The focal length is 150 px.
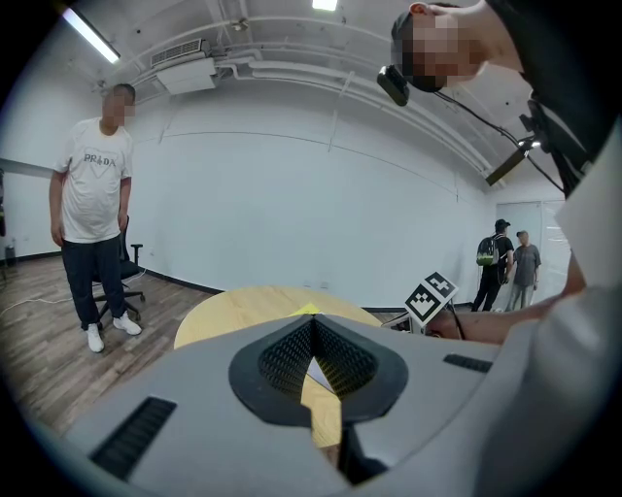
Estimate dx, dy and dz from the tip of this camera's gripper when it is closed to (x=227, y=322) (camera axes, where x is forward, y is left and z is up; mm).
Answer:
(216, 225, -152)

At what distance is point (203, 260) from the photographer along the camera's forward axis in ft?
5.363

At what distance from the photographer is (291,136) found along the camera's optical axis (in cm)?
161.6

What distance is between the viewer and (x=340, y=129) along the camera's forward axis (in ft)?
5.450

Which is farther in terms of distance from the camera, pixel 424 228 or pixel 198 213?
pixel 424 228

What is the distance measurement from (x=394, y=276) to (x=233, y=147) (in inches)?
110.10

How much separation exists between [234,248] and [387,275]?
204.3 cm

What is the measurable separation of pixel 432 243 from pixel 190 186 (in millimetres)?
3622

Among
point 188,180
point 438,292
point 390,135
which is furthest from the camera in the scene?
point 390,135

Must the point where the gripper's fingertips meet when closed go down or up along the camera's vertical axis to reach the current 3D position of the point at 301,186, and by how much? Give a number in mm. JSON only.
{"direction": "up", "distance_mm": 741}

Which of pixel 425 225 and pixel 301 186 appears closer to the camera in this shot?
pixel 301 186

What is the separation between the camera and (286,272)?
1.755m

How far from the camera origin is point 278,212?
1.684 metres

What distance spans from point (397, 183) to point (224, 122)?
8.397 feet

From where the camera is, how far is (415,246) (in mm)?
1910

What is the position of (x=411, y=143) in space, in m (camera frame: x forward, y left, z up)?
(1.770, -1.572, 1.592)

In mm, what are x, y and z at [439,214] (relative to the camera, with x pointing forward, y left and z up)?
(1917, -2085, 492)

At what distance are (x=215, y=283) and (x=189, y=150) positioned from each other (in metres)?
1.891

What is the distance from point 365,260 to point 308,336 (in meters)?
1.896

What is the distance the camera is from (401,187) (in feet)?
5.929

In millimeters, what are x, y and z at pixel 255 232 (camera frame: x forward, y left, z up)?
(1676, 666, 141)

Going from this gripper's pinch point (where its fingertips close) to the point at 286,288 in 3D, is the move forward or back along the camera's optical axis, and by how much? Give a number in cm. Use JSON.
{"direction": "forward", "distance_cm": 52.2}

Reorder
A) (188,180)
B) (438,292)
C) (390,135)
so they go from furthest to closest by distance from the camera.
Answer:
(390,135) → (188,180) → (438,292)

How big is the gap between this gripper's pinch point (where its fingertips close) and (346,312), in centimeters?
44.8

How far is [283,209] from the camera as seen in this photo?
1687 millimetres

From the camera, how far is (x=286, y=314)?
1.395ft

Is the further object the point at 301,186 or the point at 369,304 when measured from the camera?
the point at 369,304
